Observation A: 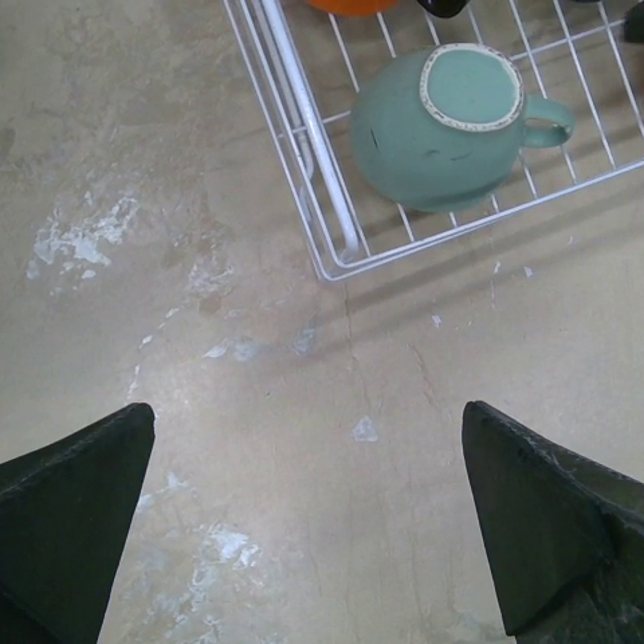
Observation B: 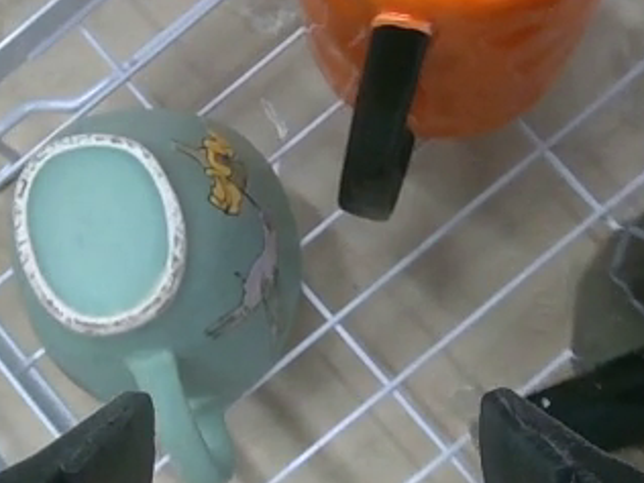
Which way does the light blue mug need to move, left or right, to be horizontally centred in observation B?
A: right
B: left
A
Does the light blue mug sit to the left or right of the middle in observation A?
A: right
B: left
A
